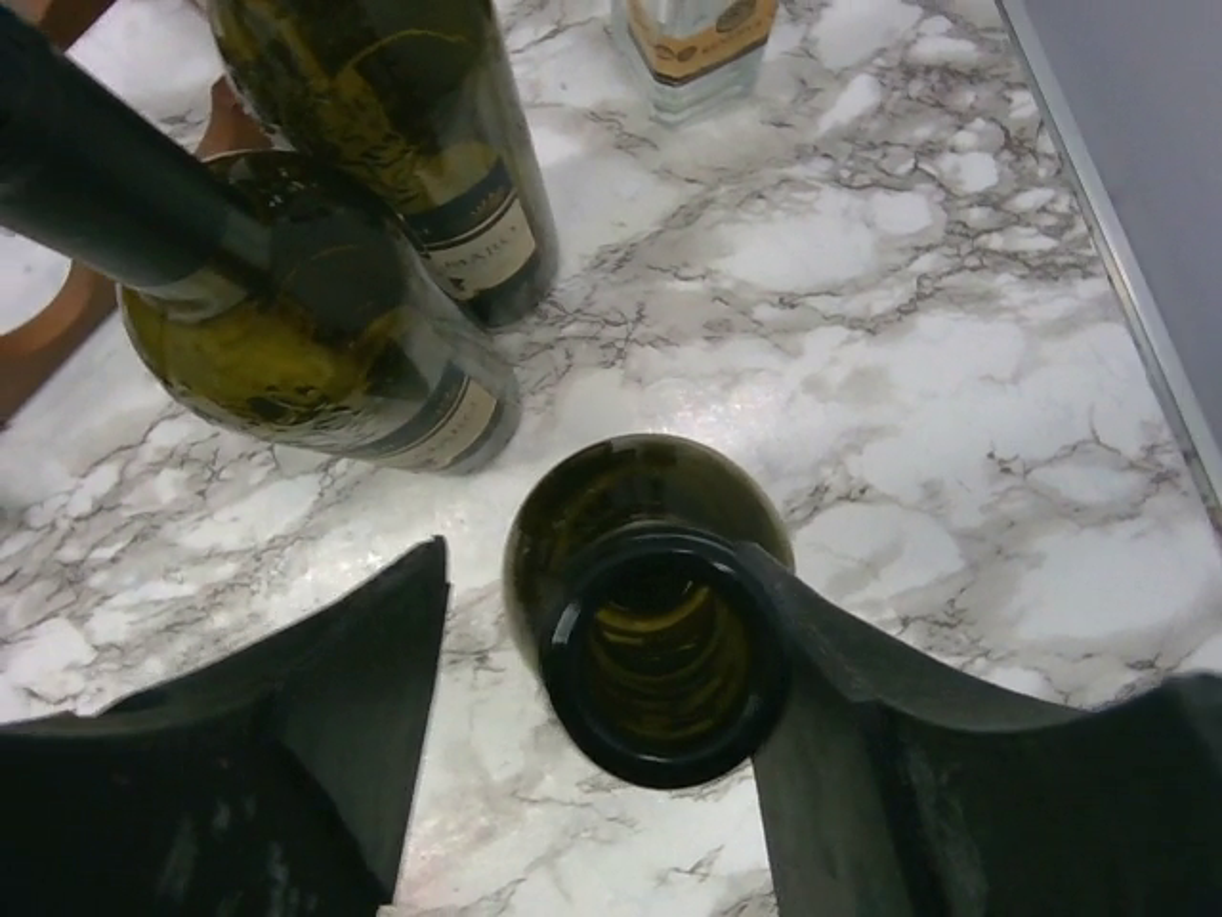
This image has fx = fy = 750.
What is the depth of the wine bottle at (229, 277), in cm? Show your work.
Real size ≈ 6.4 cm
Endpoints: (172, 395), (290, 153)
Size in pixels = sqrt((290 - 172)^2 + (395 - 153)^2) = 269 px
Distance from the camera = focal length * real size / size in pixels = 750 * 6.4 / 269 = 17.8 cm
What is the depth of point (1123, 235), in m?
0.386
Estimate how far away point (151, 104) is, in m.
0.392
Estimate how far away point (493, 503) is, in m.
0.372
